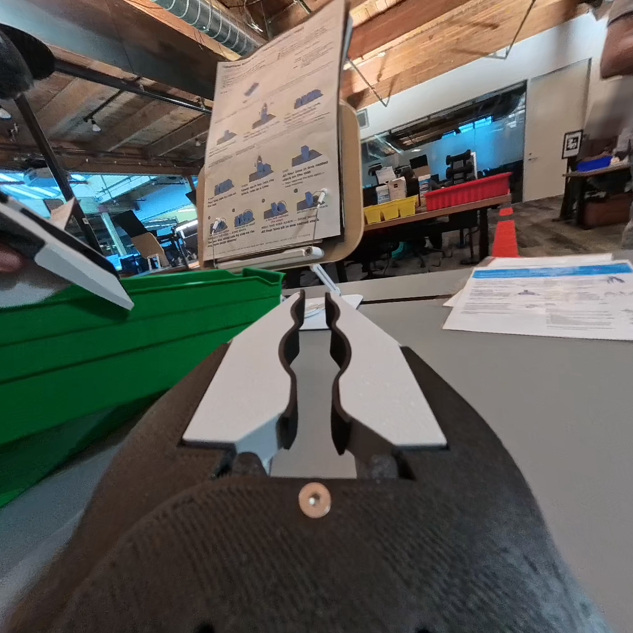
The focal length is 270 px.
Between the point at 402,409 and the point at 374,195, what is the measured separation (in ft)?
9.89

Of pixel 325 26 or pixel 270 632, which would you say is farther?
pixel 325 26

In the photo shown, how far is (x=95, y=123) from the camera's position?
4.77 metres

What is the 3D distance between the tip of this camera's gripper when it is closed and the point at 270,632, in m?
0.13

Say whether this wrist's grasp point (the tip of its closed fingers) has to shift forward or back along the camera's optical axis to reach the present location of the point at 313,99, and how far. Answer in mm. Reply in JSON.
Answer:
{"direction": "forward", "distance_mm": 266}

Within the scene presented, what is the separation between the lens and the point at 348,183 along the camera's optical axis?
1.265 feet

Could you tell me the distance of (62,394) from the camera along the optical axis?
21.3cm

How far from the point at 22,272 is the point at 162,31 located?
3.77 m

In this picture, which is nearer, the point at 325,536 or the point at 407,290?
the point at 325,536

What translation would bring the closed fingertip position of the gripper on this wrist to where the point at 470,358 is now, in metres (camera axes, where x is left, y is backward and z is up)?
(-0.174, -0.147, -0.062)

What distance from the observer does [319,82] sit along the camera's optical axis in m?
0.42

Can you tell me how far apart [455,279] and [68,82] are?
5.92 m

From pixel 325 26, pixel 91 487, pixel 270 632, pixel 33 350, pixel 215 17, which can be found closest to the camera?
pixel 270 632

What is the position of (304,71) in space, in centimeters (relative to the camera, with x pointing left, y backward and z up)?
(2.0, -44.4, 41.0)

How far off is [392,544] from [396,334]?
36.3 centimetres

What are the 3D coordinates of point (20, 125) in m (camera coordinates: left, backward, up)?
(4.850, -4.358, 3.129)

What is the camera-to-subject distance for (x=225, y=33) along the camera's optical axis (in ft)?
8.28

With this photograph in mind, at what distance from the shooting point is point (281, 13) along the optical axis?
348.1cm

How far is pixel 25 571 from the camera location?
0.19m

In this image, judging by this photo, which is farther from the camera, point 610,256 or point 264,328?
point 610,256

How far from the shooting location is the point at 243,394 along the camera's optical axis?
0.247ft

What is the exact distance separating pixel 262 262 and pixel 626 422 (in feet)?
1.41

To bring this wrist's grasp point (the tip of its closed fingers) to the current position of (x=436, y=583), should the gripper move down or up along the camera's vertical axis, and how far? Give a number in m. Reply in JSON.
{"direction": "down", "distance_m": 0.055}

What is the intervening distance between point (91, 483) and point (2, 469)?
73mm

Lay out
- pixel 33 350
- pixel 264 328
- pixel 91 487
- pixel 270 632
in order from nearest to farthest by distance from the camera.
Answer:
pixel 270 632, pixel 264 328, pixel 33 350, pixel 91 487

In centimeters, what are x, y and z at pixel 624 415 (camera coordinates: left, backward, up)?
(-22.7, -19.6, -7.3)

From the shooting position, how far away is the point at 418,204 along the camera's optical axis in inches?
75.09
